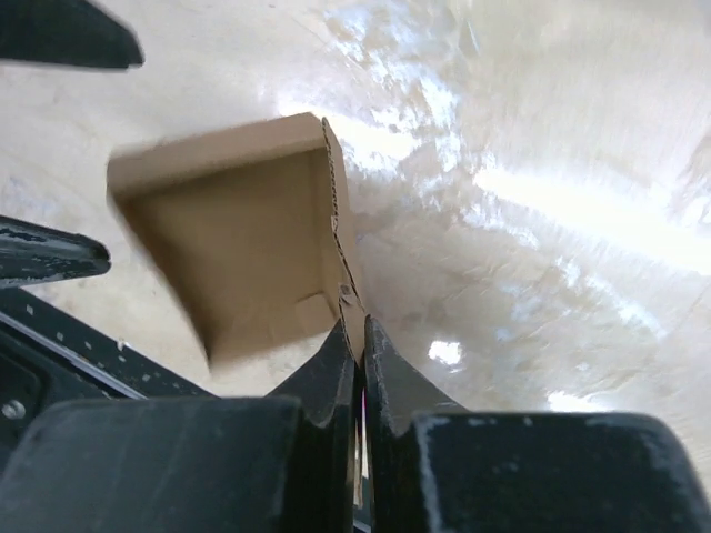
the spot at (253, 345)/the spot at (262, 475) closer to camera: spot at (262, 475)
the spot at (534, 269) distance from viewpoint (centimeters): 25.0
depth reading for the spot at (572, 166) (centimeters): 24.2
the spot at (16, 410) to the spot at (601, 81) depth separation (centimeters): 11.7
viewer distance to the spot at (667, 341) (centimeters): 23.4
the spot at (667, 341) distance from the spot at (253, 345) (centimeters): 23.2
